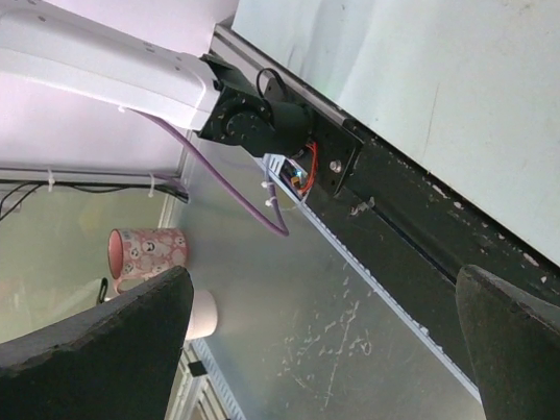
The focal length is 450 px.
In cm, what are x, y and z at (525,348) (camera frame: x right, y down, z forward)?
(5.3, 3.0, 9.2)

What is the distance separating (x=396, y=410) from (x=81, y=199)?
708 millimetres

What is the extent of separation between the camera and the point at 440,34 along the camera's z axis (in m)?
0.401

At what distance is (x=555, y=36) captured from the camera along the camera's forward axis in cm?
31.7

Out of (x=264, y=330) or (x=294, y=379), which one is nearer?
(x=294, y=379)

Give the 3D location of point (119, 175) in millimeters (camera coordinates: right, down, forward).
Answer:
(-277, -59, 813)

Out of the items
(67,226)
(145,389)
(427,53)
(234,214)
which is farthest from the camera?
(67,226)

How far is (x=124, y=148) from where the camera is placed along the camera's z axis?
80.2cm

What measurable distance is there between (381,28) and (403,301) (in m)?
0.280

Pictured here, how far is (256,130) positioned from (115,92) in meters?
0.138

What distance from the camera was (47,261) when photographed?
38.64 inches

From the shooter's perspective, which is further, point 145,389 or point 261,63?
point 261,63

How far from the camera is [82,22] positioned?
385 millimetres

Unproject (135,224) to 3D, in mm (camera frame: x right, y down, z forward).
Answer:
(-294, 31, 953)

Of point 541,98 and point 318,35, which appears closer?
point 541,98

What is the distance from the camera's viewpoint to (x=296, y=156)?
1.794ft

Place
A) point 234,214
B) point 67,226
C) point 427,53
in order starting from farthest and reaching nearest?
point 67,226 → point 234,214 → point 427,53

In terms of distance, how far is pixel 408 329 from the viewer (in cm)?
42.3

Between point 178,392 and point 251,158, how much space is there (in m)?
0.474

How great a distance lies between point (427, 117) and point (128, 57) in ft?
0.878

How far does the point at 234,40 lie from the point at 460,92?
0.427 metres

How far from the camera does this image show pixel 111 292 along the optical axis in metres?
0.745

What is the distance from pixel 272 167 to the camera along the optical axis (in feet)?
2.009
